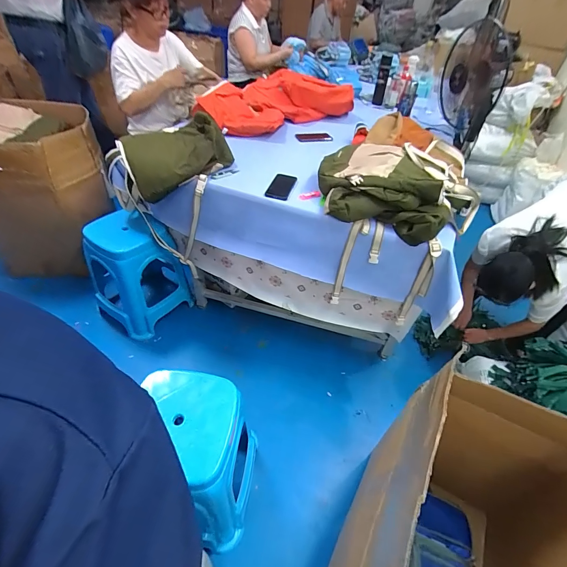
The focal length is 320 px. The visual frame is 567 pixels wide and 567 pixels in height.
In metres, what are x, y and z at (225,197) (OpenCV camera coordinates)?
(-0.191, -0.283, 1.058)

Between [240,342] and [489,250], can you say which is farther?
[240,342]

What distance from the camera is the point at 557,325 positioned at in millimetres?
1327

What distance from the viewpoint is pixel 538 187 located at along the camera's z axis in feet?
6.591

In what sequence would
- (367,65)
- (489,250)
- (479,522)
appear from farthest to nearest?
(367,65), (489,250), (479,522)

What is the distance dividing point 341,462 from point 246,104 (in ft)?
4.744

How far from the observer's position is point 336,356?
1.403 meters

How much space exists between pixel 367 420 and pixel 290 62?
1.832m

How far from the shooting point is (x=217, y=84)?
1.314 metres

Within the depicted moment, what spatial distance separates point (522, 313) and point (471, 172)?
1283 mm

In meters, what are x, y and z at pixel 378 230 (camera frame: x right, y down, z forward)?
(0.280, -0.157, 0.947)

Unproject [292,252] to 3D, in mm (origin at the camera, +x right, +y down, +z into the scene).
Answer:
(31, -107, 1101)

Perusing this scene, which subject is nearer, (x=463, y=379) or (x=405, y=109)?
(x=463, y=379)

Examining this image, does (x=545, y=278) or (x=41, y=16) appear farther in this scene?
(x=41, y=16)

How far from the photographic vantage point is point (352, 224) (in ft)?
3.126

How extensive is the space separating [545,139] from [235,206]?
2251 mm

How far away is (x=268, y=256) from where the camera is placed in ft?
3.708

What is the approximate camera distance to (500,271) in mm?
1068

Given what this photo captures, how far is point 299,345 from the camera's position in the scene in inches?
56.46

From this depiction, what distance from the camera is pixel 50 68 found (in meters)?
1.532

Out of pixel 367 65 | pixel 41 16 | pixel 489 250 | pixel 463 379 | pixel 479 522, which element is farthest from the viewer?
pixel 367 65

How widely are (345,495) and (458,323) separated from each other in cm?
85.2

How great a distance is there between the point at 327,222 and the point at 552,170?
78.13 inches
